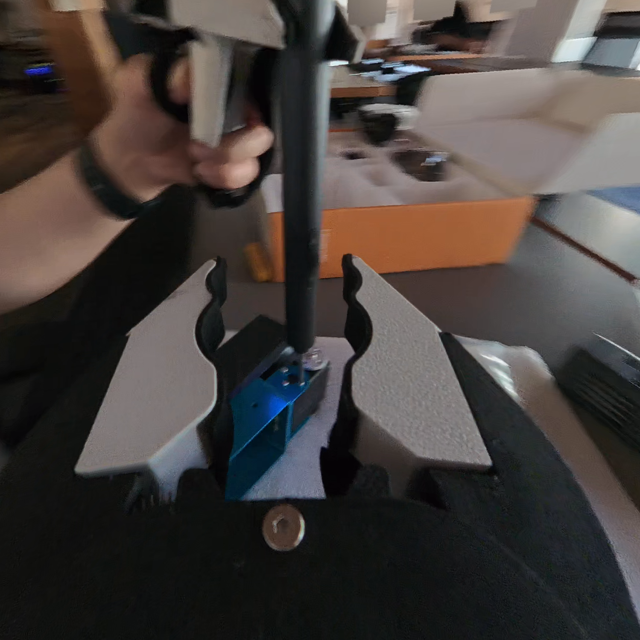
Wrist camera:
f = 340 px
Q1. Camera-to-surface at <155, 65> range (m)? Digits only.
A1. 0.133

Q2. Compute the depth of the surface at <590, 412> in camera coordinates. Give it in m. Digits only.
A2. 0.281

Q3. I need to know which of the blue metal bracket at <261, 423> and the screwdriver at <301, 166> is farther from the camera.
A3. blue metal bracket

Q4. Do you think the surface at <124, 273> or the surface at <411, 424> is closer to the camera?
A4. surface at <411, 424>

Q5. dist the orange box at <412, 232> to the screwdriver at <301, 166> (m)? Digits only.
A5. 0.275

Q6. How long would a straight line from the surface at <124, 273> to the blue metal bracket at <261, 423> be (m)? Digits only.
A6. 0.256

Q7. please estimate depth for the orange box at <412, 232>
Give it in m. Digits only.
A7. 0.371

